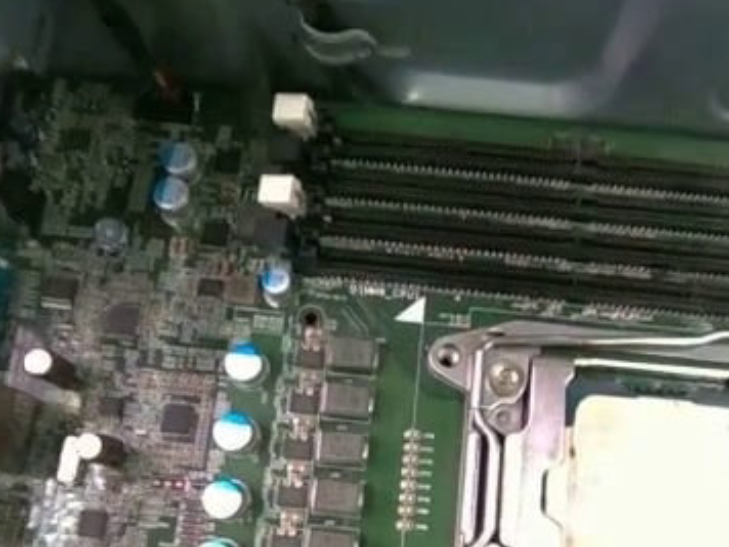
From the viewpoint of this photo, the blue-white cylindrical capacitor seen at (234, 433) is 0.17 m away.
